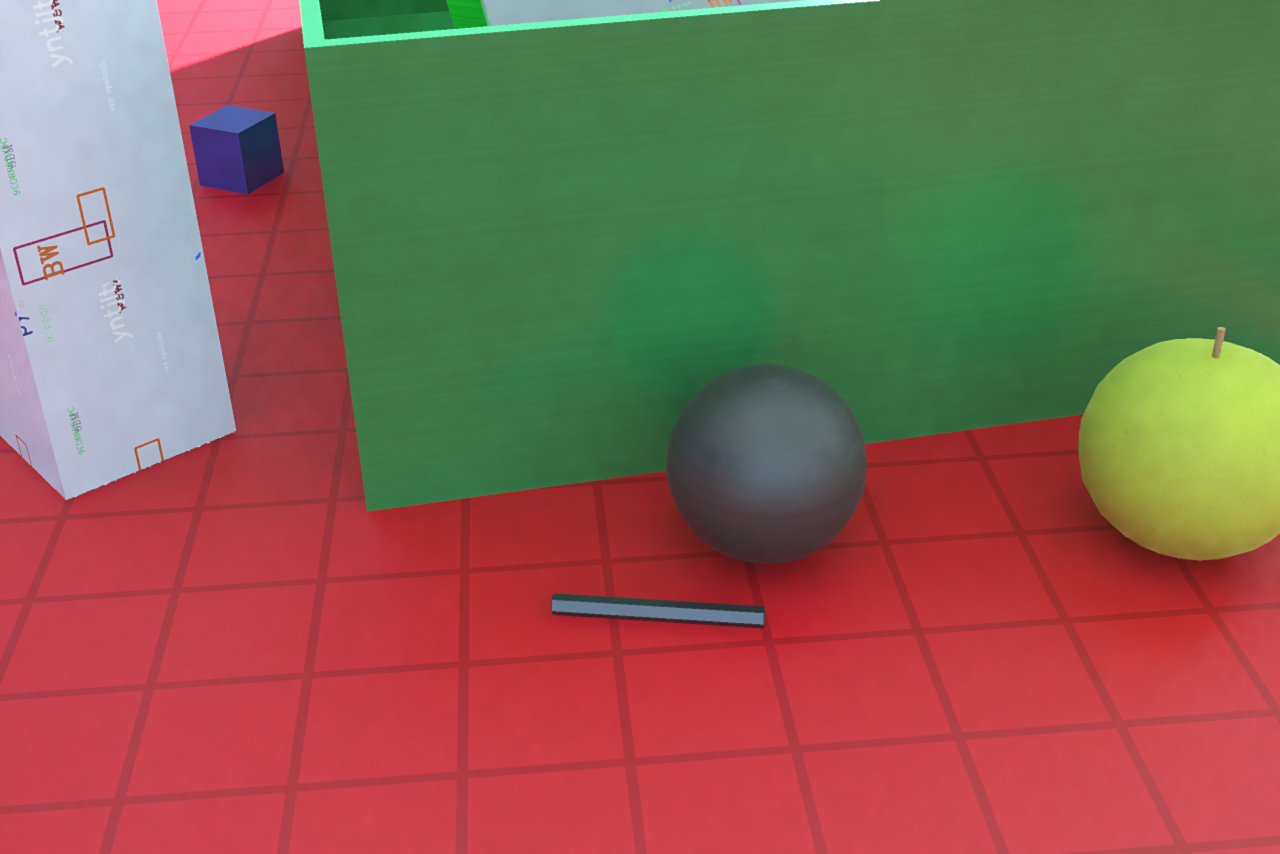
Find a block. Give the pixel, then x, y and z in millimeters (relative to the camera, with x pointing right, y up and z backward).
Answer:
[237,149], at (-207, 143, -782)

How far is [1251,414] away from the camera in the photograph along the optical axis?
473 millimetres

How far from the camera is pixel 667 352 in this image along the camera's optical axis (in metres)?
0.540

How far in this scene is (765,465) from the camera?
1.558ft

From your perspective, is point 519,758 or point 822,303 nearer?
point 519,758

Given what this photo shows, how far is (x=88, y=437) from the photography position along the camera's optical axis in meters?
0.551

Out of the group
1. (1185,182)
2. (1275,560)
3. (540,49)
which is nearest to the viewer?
(540,49)

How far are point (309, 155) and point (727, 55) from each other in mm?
411

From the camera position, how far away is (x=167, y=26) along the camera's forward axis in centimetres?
104.6

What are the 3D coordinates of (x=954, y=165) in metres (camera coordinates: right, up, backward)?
(0.109, 0.090, -0.526)

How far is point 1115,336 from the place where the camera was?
22.80 inches

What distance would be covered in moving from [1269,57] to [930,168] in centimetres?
12.6

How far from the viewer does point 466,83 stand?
0.474 m

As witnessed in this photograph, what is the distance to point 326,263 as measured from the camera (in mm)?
722

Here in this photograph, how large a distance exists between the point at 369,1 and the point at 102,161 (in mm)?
564

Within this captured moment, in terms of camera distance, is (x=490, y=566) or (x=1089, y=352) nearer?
(x=490, y=566)

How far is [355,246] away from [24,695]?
173 mm

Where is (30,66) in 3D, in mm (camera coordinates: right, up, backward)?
(-194, 115, -485)
